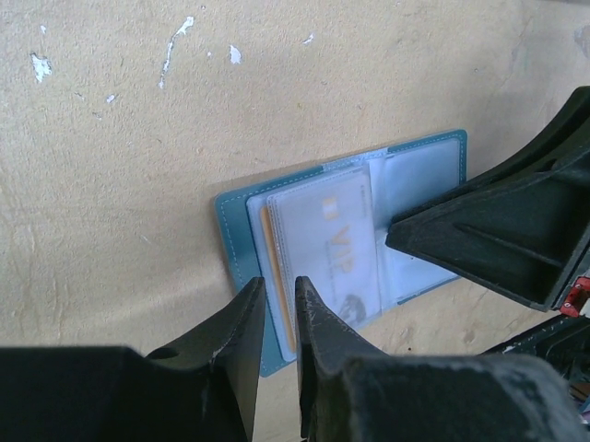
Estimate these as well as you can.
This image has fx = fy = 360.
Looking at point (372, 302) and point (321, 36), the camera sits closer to point (321, 36).
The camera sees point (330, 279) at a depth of 19.4 centimeters.
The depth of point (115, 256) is 15.1 centimeters.
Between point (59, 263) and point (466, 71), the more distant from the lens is point (466, 71).
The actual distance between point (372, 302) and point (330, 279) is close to 4.0 centimeters.
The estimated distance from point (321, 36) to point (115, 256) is 13.6 centimeters.
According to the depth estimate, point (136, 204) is 15.0 centimeters from the camera.
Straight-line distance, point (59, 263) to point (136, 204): 3.8 centimeters.
